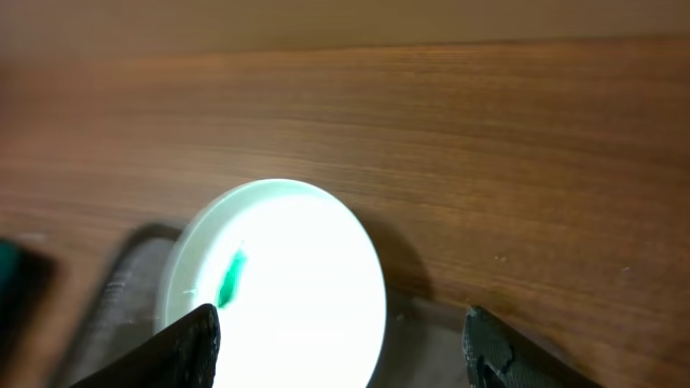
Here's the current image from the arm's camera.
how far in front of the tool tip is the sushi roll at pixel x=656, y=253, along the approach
I'd need a view that shows the sushi roll, and this one doesn't.
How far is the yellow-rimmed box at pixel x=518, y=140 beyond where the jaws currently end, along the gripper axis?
I can't tell, because I don't see any yellow-rimmed box.
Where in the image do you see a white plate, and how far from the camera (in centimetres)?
x=286, y=280, 27.5 centimetres
